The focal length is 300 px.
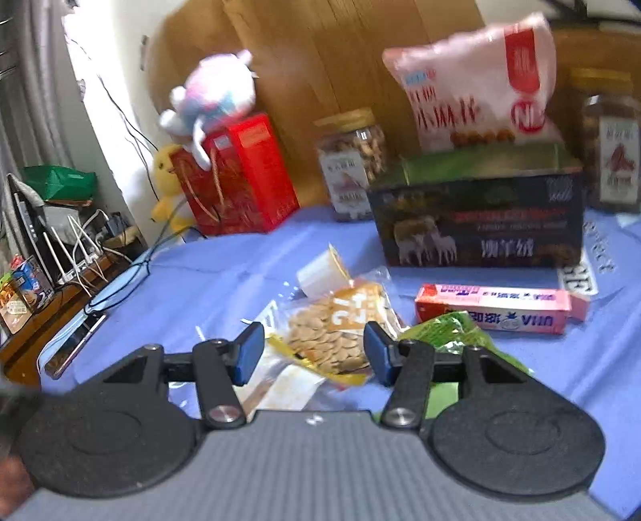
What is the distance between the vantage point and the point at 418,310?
0.679ft

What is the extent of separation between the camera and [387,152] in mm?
412

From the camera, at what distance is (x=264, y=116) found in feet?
1.575

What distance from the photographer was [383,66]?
370mm

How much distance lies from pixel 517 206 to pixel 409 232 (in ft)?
0.339

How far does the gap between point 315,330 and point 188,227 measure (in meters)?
0.516

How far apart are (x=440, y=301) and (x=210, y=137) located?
42.8cm

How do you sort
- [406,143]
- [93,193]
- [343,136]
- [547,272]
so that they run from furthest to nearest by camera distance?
[93,193]
[406,143]
[343,136]
[547,272]

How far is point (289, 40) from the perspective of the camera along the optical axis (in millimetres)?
407

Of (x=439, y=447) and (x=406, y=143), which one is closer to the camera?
(x=439, y=447)

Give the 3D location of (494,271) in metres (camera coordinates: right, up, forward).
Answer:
(0.160, -0.012, 0.229)

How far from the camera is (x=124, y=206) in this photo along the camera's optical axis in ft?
2.426

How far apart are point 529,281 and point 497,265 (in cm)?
3.5

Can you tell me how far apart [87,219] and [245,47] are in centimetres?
73.6

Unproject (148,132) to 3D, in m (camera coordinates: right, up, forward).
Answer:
(-0.488, 0.372, 0.726)

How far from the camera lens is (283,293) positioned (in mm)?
314

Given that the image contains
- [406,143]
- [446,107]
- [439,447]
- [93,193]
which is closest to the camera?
[439,447]

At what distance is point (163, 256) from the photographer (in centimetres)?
56.1

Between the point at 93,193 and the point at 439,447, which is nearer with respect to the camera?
the point at 439,447

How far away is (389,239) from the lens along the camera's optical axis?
0.281 metres

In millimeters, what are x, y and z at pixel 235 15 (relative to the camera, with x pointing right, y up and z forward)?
(-150, 464, 413)

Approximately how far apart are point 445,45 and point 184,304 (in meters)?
0.476

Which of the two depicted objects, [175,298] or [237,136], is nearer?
[175,298]
